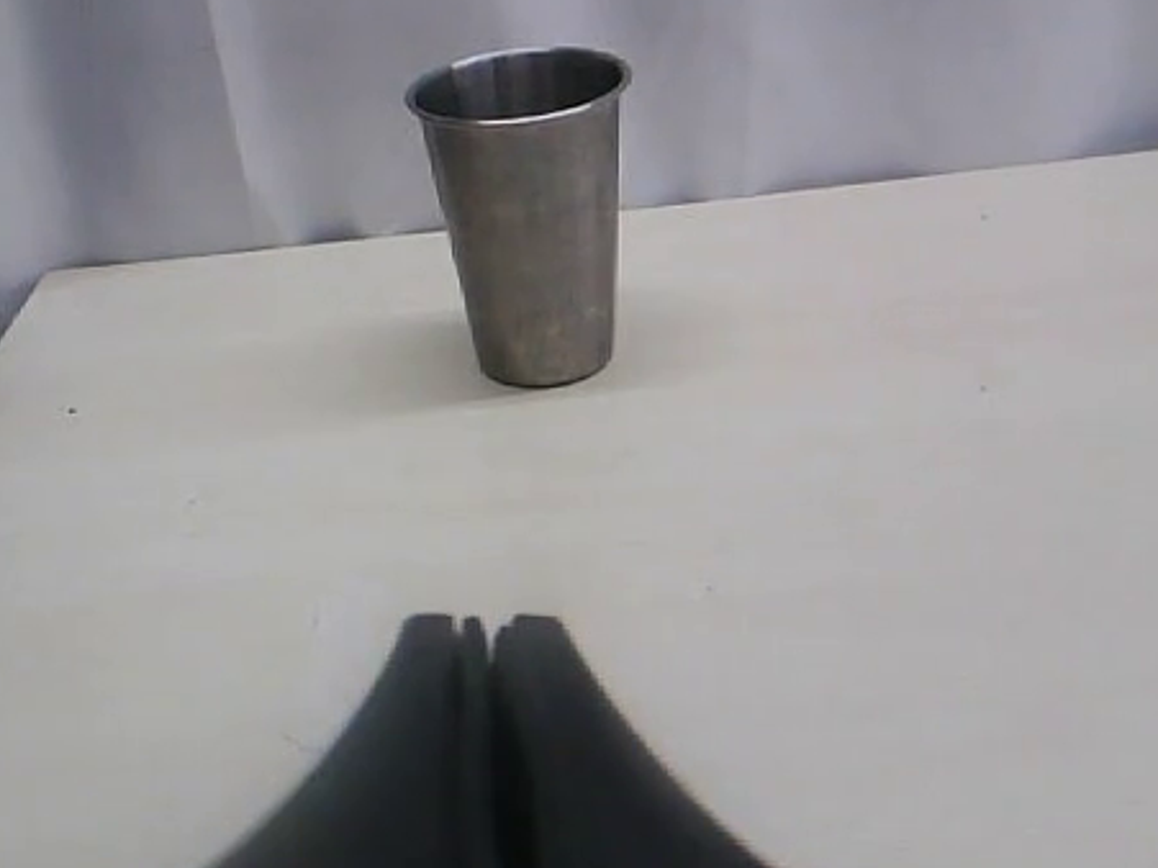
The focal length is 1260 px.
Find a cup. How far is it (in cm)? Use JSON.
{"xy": [522, 214], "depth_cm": 48.3}
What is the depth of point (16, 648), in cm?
43.1
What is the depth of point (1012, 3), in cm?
64.3
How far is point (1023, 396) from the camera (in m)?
0.489
